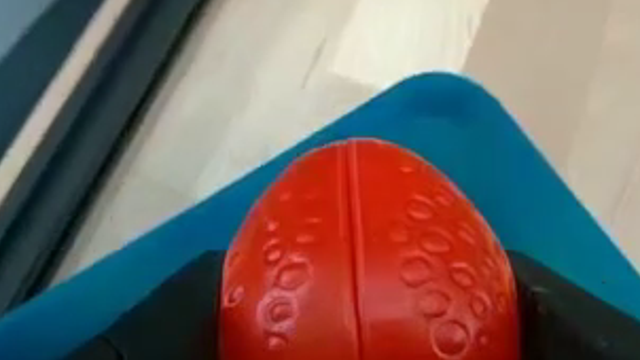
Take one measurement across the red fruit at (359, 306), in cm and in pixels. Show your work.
Real size ≈ 3.6 cm
Edge pixels: (223, 306), (516, 306)
Apparent size = 516 − 223 = 293 px
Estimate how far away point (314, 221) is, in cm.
8.5
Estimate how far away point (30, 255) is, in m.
0.21
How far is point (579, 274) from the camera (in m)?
0.18
